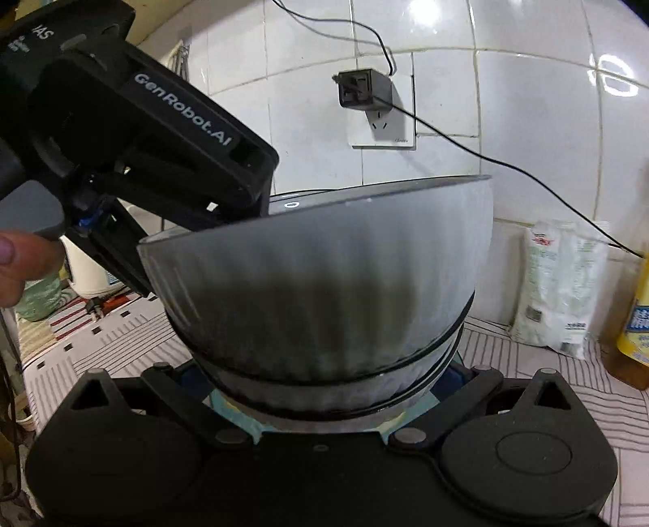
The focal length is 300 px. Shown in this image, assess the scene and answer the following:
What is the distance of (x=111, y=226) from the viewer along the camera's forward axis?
0.12 meters

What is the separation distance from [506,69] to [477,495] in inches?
14.69

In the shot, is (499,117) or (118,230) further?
(499,117)

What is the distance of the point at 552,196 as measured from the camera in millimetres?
254

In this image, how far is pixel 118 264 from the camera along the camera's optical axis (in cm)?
12.9

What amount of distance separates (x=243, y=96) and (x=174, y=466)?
1.678 ft

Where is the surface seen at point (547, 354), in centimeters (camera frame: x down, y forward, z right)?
(8.2, 26.7, 26.0)

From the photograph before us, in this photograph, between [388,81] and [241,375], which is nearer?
[241,375]

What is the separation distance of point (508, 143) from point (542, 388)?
30.4cm

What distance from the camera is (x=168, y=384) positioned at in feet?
0.25

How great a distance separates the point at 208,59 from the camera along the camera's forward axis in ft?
1.36

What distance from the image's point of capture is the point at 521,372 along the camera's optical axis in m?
0.25

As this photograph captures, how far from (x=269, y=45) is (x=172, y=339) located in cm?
44.9

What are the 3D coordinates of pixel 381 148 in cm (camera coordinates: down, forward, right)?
(-16.7, 34.5, 7.6)

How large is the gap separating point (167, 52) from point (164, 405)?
0.70m

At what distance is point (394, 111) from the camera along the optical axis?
1.018 ft

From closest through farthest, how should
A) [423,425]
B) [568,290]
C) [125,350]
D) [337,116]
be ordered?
[423,425], [568,290], [125,350], [337,116]

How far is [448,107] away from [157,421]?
37.0 cm

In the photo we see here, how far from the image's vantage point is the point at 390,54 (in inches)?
11.13

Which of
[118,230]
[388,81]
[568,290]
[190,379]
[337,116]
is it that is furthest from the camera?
[337,116]

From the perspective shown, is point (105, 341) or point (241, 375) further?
point (105, 341)

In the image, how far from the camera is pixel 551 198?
0.841 ft

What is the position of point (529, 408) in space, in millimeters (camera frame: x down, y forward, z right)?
(32, 58, 53)
